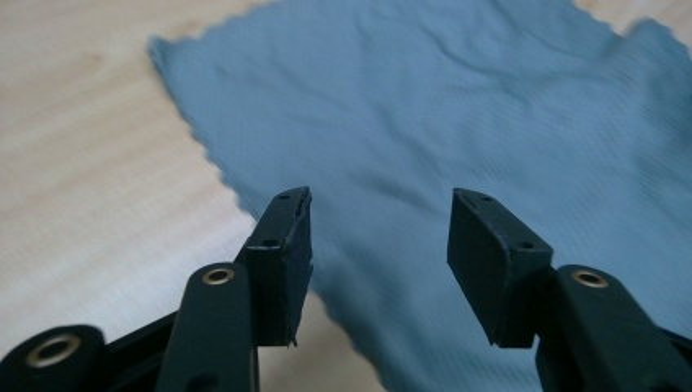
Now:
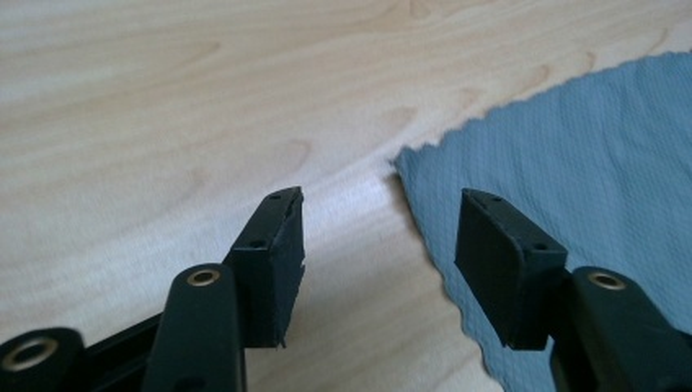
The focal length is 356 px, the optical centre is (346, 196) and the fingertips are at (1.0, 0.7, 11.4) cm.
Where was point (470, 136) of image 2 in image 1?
[232, 34]
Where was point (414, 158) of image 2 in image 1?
[170, 50]
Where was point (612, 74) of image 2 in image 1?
out of view
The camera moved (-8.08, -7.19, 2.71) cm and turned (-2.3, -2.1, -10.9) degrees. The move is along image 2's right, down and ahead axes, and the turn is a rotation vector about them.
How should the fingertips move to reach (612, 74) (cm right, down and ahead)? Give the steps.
Same point in image 1: out of view, so can't triangulate
Depth by eye ~ 18.8 cm
Right of the camera ~ 14.3 cm
Down from the camera ~ -6.5 cm
Offset = (right, down, depth) - fingertips = (14.3, -6.5, 18.8) - (1.0, 0.7, 11.4) = (13.3, -7.2, 7.4) cm
Between the fingers? no
